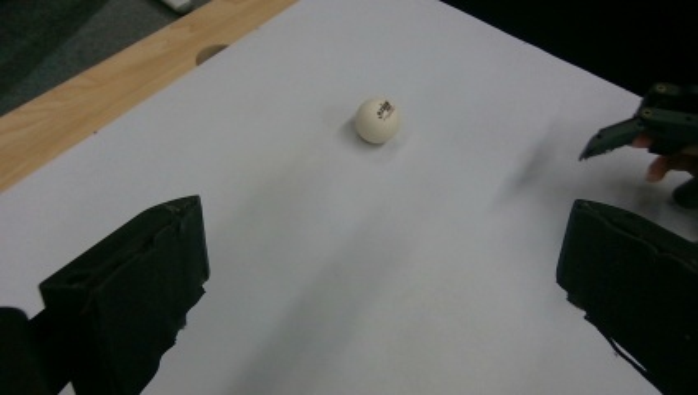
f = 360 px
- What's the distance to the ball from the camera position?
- Roughly 30.1 cm from the viewpoint.
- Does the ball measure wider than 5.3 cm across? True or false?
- false
